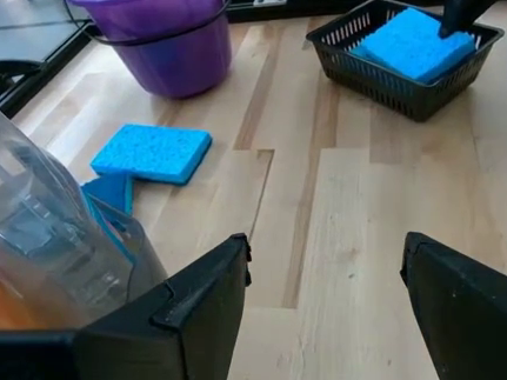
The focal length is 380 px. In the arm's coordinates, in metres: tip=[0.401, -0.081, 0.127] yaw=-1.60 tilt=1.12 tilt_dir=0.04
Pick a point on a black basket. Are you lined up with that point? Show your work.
Black basket: pixel (415, 98)
Going straight down, the gripper lands: below the picture
Offset right in the picture ≈ 0.084 m
Offset up in the picture ≈ 0.229 m
Picture right, in the arm's axes = (cos(yaw), sin(yaw)) = (cos(-1.60), sin(-1.60)) = (-0.029, -1.000)
Picture up, in the arm's axes = (-sin(yaw), cos(yaw)) = (1.000, -0.029)
Move = offset right × picture right + offset up × picture up = 0.084 × (-0.029, -1.000) + 0.229 × (1.000, -0.029) = (0.227, -0.091) m
Target = tip + move = (0.401, -0.081) + (0.227, -0.091) = (0.628, -0.172) m
Distance to move = √(0.227² + (-0.091)²) = 0.245 m
Lined up (within 0.02 m)? 0.245 ≥ 0.02, so no
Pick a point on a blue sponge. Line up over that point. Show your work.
Blue sponge: pixel (157, 153)
Going straight down, the gripper lands: below the picture
Offset right in the picture ≈ -0.158 m
Offset up in the picture ≈ 0.207 m
Picture right, in the arm's axes = (cos(yaw), sin(yaw)) = (cos(-1.60), sin(-1.60)) = (-0.029, -1.000)
Picture up, in the arm's axes = (-sin(yaw), cos(yaw)) = (1.000, -0.029)
Move = offset right × picture right + offset up × picture up = -0.158 × (-0.029, -1.000) + 0.207 × (1.000, -0.029) = (0.212, 0.152) m
Target = tip + move = (0.401, -0.081) + (0.212, 0.152) = (0.613, 0.071) m
Distance to move = √(0.212² + 0.152²) = 0.261 m
Already lined up (within 0.02 m)? 0.261 ≥ 0.02, so no
